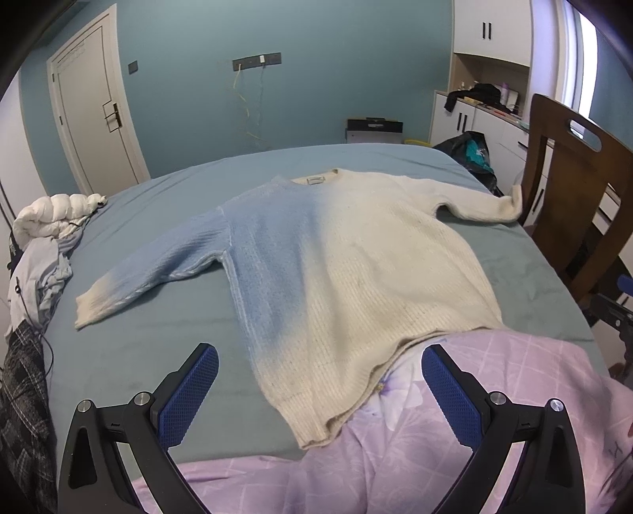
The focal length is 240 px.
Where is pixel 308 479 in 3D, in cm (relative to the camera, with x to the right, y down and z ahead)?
(-1.4, 22.2, 18.9)

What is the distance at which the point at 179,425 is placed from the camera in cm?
6.3

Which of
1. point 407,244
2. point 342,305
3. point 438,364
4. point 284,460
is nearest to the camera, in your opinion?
point 438,364

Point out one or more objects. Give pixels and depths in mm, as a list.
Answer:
- lilac checked quilt (435, 455): 142 mm
- teal bedsheet (139, 356): 323 mm

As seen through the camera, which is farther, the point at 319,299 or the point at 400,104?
the point at 400,104

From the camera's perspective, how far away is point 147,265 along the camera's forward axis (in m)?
0.471

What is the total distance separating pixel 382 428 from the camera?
196 millimetres

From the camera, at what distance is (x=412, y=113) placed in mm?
1494

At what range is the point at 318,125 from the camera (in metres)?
1.529

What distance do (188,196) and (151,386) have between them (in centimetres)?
60.3

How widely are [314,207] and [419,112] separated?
1629mm

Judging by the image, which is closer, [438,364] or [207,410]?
[438,364]

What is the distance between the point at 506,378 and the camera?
15.5 cm

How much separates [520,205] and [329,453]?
0.781m

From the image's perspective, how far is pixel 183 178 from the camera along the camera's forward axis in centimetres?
78.8

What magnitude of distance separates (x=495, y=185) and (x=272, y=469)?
4.290 feet

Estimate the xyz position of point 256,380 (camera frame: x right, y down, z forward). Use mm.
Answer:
(-93, 154, 312)

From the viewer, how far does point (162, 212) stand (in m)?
0.628
